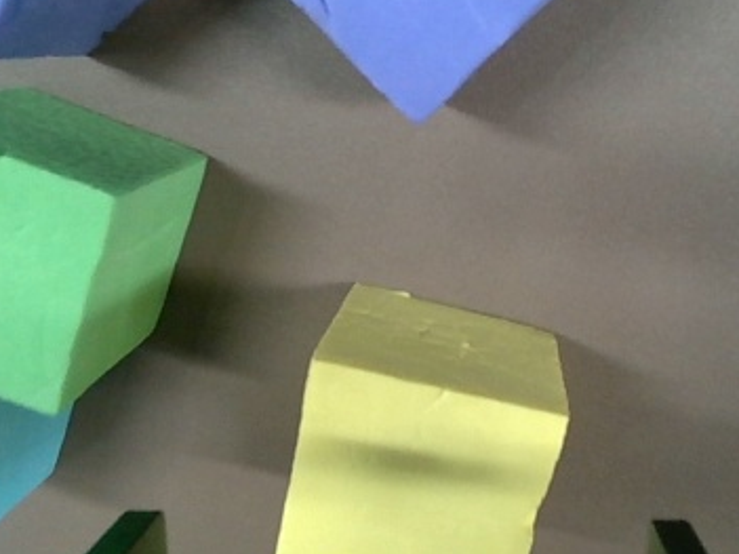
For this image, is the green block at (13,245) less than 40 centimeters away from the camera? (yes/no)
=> Yes.
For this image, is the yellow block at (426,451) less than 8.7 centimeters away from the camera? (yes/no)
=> No.
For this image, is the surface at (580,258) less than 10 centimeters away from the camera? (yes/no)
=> No.
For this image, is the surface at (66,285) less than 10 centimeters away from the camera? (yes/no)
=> No.
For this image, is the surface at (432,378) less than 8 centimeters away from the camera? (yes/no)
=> No.
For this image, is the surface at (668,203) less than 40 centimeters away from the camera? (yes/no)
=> Yes.
